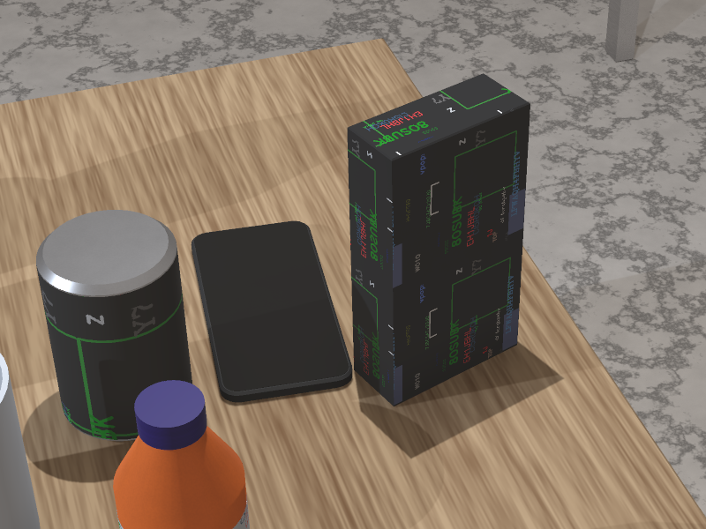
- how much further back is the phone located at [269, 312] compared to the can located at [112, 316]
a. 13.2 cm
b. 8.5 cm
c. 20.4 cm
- a
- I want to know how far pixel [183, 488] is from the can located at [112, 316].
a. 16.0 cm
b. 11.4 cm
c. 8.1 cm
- a
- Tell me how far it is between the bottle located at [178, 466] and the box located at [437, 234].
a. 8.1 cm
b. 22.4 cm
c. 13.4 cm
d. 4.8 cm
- b
